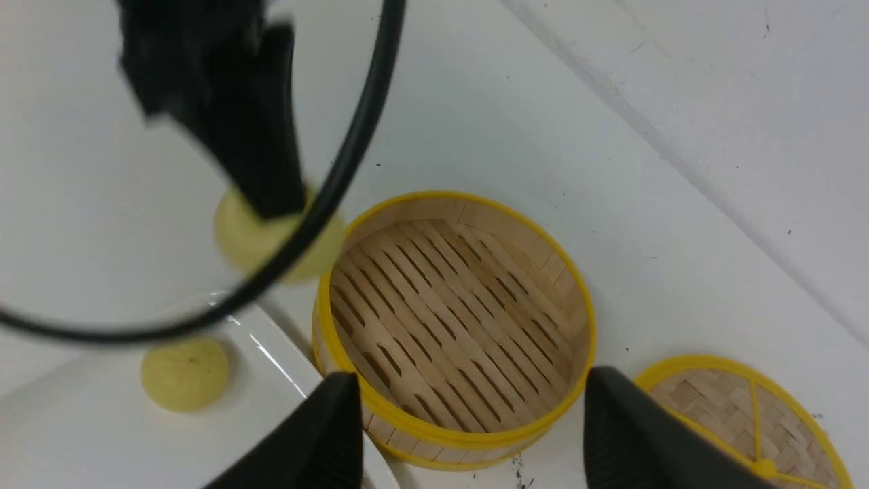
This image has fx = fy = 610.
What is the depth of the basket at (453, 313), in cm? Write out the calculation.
True size: about 22.6 cm
Edge pixels: (367, 211), (538, 437)
Size in pixels = sqrt((538 - 367)^2 + (437 - 211)^2) = 283 px
Distance from the camera = focal length * true size / size in pixels = 610 * 22.6 / 283 = 48.7 cm
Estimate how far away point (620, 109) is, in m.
0.790
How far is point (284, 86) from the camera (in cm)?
25.0
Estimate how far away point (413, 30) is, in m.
0.786
